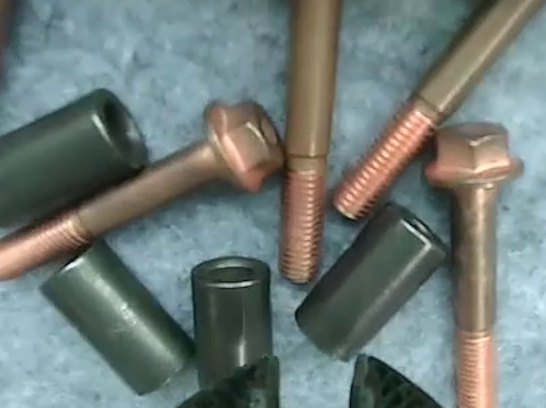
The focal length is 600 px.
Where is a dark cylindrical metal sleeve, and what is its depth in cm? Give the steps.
Location: (98, 292)
Opposite edges: (70, 263), (173, 375)
Apparent size = sqrt((173 - 70)**2 + (375 - 263)**2) = 152 px
True size ~ 3.4 cm
Depth = focal length * true size / apparent size = 600 * 3.4 / 152 = 13.4 cm
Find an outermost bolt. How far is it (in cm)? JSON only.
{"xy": [474, 163], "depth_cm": 11.8}
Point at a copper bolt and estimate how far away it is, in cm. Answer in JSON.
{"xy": [240, 152], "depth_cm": 11.7}
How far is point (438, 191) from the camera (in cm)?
13.5
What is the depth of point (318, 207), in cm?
13.1
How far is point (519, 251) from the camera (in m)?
0.14
